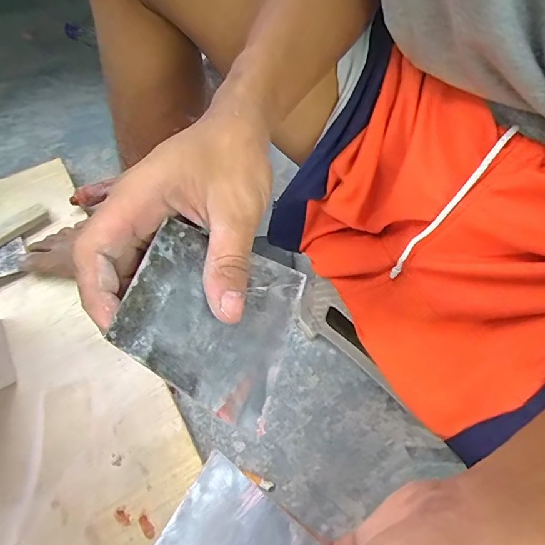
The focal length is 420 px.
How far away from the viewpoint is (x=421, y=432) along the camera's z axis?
541 millimetres

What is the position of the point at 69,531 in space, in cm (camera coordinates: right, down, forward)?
(-22.1, 28.3, 46.0)

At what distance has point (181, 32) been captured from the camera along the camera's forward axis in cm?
43.2

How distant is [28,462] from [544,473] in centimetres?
53.1

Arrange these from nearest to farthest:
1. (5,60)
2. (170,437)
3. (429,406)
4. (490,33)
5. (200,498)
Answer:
(200,498) < (490,33) < (429,406) < (170,437) < (5,60)

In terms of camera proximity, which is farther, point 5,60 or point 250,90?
point 5,60

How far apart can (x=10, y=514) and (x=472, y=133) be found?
0.60 m

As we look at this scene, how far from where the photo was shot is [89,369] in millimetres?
554

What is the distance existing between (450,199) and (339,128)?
12.1 centimetres

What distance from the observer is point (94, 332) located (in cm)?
58.5

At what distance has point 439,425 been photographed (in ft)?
1.46

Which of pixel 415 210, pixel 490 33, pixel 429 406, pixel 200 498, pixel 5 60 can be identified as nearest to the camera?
pixel 200 498

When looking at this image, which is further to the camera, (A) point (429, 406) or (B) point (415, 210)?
(A) point (429, 406)

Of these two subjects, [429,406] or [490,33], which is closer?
[490,33]

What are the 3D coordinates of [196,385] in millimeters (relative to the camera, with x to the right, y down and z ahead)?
(-39, 59, 218)

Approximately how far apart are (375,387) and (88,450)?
1.225 feet

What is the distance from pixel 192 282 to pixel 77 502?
0.39 m

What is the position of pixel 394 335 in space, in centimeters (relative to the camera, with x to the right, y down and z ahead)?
(12.2, 6.3, 42.1)

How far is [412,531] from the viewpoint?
0.17 meters

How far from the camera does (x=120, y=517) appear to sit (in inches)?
18.28

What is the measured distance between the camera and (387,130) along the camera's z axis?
0.36m

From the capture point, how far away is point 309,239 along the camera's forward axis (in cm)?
49.3

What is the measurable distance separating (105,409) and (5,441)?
0.12m
